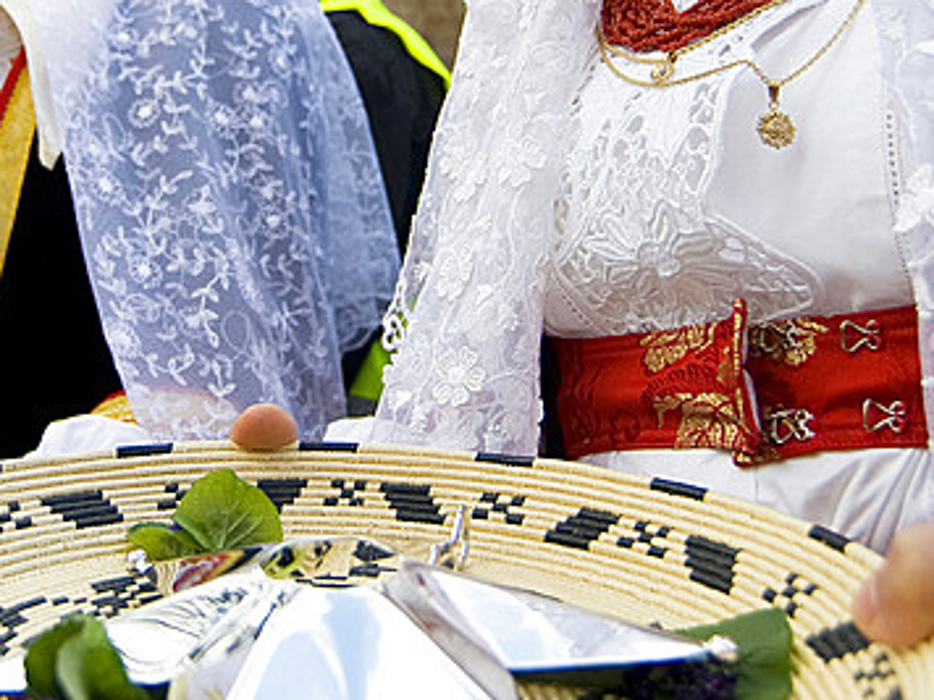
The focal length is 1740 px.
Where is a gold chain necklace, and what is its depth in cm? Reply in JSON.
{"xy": [775, 85], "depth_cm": 69.9}
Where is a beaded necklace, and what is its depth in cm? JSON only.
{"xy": [720, 11], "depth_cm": 75.1}
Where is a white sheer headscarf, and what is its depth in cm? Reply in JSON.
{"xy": [103, 51], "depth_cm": 107.8}
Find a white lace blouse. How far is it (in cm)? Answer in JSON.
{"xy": [709, 150], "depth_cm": 68.9}
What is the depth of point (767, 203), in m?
0.68
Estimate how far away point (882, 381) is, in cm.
65.3
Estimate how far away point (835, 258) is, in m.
0.66
